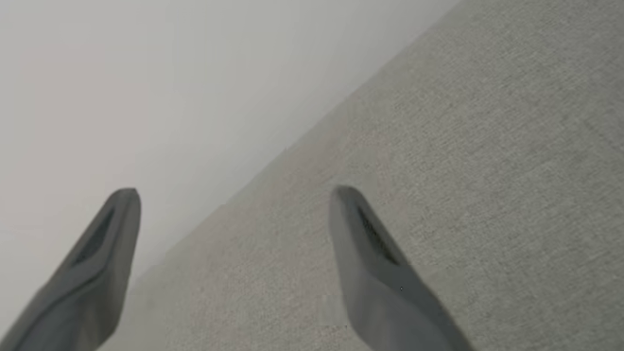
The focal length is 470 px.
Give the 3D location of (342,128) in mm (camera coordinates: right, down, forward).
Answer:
(24, -39, 397)

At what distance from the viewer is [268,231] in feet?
1.275

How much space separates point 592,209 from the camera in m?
0.218

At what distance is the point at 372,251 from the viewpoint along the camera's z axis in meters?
0.093

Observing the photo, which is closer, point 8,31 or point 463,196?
point 463,196

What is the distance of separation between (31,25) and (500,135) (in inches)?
18.72

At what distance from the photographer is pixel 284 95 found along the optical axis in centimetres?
58.0

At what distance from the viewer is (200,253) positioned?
459 mm

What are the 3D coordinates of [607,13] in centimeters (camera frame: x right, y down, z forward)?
(15.2, -8.5, 26.3)

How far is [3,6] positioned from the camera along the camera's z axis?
0.446 meters

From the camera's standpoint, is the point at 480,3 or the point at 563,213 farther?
the point at 480,3

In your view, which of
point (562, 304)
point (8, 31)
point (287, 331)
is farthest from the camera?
point (8, 31)

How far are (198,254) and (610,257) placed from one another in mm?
346

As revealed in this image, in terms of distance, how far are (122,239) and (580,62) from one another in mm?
252

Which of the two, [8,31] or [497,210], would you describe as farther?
[8,31]

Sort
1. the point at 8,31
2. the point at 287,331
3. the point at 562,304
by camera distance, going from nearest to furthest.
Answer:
the point at 562,304
the point at 287,331
the point at 8,31

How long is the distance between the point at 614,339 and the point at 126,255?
0.586 feet

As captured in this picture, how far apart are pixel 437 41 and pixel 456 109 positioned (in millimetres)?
86

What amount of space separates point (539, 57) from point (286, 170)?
8.73 inches

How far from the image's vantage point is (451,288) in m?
0.242

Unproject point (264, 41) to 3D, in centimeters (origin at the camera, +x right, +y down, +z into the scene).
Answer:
(-5.5, -15.6, 53.5)

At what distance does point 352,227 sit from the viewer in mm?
98

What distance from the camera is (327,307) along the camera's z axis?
11.45 inches
